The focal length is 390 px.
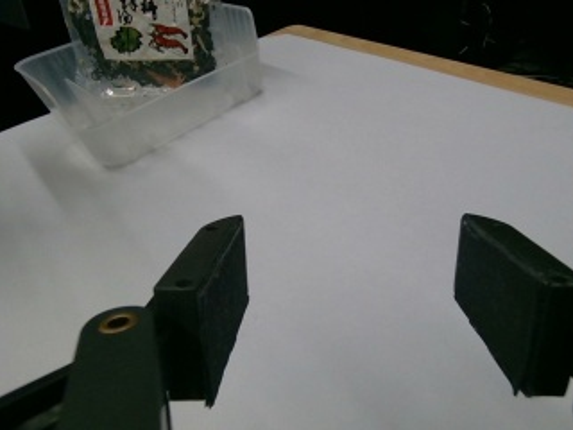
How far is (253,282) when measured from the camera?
0.888ft

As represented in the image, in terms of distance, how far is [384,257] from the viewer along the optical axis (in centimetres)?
26.3

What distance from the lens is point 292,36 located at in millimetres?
615

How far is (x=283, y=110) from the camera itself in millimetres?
444

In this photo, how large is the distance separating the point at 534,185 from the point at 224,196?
25.3 centimetres

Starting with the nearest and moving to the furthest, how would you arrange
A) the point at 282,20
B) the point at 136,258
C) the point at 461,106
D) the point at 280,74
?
the point at 136,258, the point at 461,106, the point at 280,74, the point at 282,20

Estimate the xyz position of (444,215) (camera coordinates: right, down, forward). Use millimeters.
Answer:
(118, 1, 280)

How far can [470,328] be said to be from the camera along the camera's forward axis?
0.698 feet

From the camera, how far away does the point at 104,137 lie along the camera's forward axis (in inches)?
15.37

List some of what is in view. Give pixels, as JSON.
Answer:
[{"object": "clear plastic tub", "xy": [183, 95]}]

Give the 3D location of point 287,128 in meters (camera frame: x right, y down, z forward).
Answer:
(0.002, -0.092, 0.414)

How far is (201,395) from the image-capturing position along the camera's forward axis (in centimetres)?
7.3

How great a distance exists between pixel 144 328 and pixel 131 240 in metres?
0.282

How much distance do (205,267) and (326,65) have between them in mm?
490

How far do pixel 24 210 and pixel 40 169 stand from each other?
0.071 metres

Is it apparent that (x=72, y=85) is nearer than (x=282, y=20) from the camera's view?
Yes

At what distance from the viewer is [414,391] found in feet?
0.641

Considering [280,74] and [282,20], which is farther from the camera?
[282,20]
